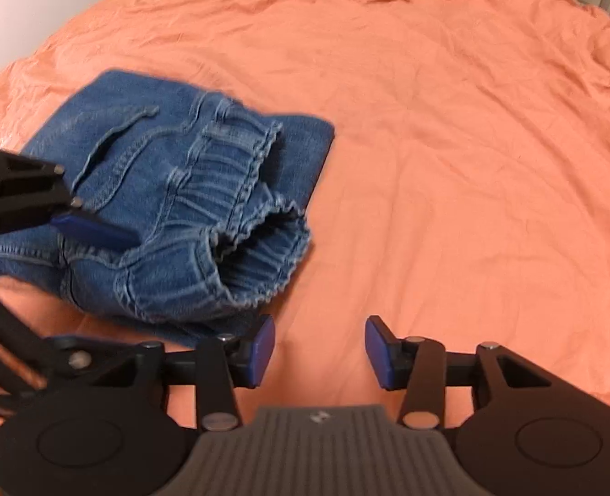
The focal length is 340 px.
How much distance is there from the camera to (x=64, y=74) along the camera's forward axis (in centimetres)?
42.8

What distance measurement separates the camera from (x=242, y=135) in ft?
0.81

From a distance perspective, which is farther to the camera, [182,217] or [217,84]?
[217,84]

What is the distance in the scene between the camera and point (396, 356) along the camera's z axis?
0.306 ft

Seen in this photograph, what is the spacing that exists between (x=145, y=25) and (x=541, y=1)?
0.75 metres

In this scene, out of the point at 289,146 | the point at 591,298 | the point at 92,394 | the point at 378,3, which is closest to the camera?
the point at 92,394

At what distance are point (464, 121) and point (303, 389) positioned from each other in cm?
27.5

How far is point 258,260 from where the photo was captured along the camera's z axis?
21.6cm

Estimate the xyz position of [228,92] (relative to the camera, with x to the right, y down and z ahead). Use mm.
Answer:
(-86, -169, 342)

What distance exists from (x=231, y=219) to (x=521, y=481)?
201 mm

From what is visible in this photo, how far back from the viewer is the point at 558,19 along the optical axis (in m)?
0.38

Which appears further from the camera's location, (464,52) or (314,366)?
(464,52)

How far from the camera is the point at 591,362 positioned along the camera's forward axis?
16.1 centimetres

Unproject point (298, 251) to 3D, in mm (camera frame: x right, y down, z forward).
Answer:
(-4, 2, 220)

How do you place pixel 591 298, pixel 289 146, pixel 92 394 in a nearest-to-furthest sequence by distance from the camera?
pixel 92 394, pixel 591 298, pixel 289 146

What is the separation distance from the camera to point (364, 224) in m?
0.24

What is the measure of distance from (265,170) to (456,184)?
0.501ft

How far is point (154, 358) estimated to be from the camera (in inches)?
3.13

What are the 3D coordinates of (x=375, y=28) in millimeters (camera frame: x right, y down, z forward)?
(92, -304, 395)

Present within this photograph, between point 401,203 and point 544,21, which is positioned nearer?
point 401,203

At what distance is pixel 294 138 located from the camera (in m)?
0.28

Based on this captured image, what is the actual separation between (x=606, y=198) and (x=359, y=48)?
0.33 metres

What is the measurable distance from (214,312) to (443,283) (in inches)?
5.79
